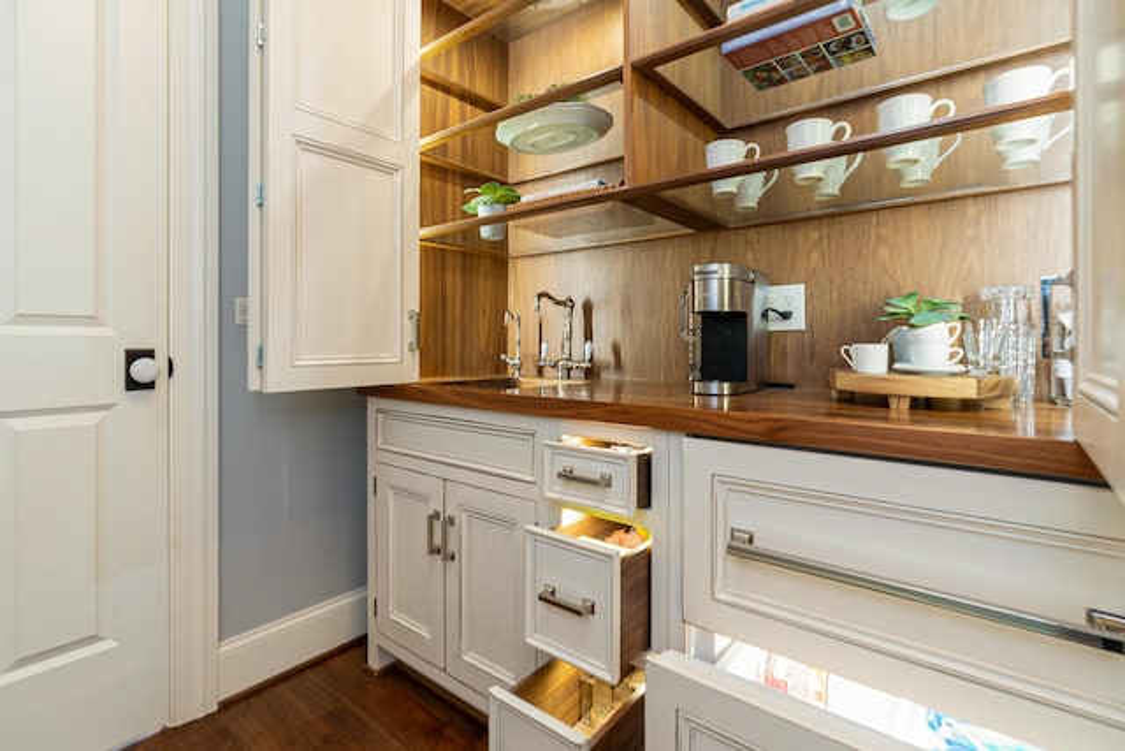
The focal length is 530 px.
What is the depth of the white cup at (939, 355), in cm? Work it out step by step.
Opposite edges: (909, 355), (963, 355)
Actual size ≈ 10.6 cm
Size in pixels = 963 − 909 = 54 px
Distance from the camera = focal length × actual size ÷ size in pixels = 530 × 10.6 ÷ 54 = 104.0 cm
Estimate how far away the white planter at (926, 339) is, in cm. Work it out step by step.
Opposite edges: (891, 339), (960, 338)
Actual size ≈ 13.9 cm
Size in pixels = √((960 − 891)² + (339 − 338)²) = 69 px
Distance from the camera = focal length × actual size ÷ size in pixels = 530 × 13.9 ÷ 69 = 106.8 cm
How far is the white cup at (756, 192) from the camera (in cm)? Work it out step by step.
Opposite edges: (768, 171), (740, 211)
Actual size ≈ 12.4 cm
Size in pixels = √((768 − 740)² + (211 − 171)²) = 49 px
Distance from the camera = focal length × actual size ÷ size in pixels = 530 × 12.4 ÷ 49 = 134.1 cm
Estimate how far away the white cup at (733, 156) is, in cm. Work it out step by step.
Opposite edges: (731, 138), (731, 196)
Actual size ≈ 14.1 cm
Size in pixels = 196 − 138 = 58 px
Distance from the camera = focal length × actual size ÷ size in pixels = 530 × 14.1 ÷ 58 = 128.8 cm
